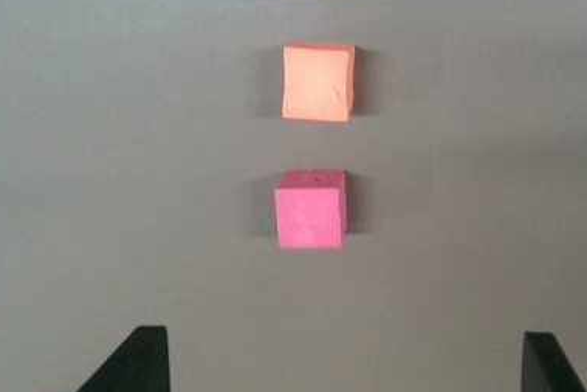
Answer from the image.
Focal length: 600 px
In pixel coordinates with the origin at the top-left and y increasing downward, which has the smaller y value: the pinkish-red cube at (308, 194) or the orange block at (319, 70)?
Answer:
The orange block
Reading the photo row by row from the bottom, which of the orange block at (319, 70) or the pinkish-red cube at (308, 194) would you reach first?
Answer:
The pinkish-red cube
